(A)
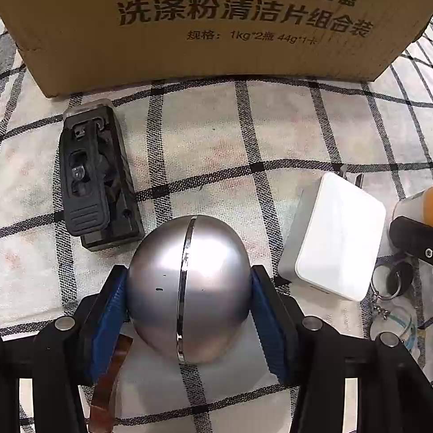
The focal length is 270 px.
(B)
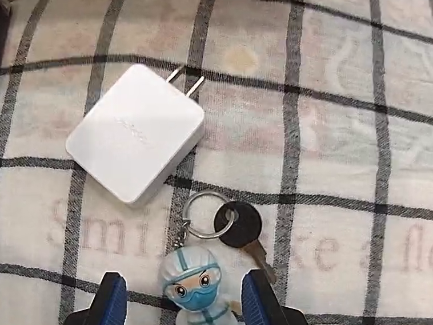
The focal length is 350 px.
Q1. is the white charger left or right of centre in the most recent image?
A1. left

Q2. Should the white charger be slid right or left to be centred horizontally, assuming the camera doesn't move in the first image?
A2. left

